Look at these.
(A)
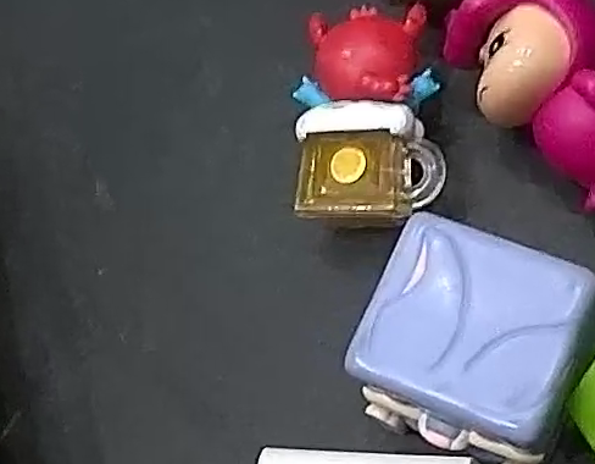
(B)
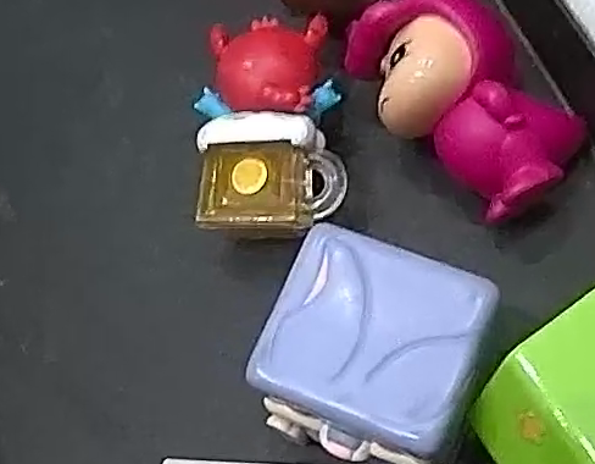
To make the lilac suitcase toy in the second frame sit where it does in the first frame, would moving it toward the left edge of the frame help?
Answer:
No
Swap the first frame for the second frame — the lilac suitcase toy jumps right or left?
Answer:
Left
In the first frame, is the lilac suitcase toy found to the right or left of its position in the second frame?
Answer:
Right
